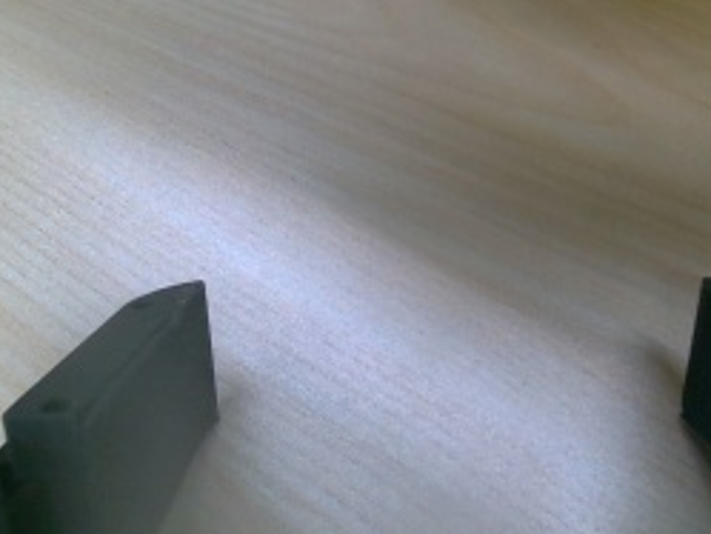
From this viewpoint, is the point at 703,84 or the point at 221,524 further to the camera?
the point at 703,84

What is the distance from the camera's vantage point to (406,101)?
5.34 inches

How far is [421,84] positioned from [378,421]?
76mm

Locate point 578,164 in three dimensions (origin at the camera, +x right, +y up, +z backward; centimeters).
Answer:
(4.6, 2.1, -12.4)

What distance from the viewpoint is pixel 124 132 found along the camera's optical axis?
0.445ft

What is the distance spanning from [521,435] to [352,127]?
72 millimetres

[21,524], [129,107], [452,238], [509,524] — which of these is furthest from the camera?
[129,107]

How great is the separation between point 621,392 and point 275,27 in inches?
4.41

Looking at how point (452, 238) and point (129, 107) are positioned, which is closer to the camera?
point (452, 238)

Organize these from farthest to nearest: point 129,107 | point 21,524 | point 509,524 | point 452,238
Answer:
1. point 129,107
2. point 452,238
3. point 509,524
4. point 21,524

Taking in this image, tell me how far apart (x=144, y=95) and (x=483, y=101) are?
0.075 m

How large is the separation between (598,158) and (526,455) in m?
0.064

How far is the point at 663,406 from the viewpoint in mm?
99

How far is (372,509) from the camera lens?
0.094 meters

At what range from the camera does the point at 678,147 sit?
4.93 inches

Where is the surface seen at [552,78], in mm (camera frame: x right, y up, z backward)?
(44, 42, -137)

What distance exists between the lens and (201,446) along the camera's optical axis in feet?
0.333

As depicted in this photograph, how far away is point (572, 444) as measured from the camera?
97mm

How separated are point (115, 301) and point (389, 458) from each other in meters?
0.057

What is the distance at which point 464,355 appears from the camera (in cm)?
10.6

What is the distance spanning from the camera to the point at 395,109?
0.441ft

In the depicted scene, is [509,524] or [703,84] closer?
[509,524]

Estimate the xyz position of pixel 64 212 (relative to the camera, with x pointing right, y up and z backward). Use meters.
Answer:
(-0.057, 0.011, -0.126)
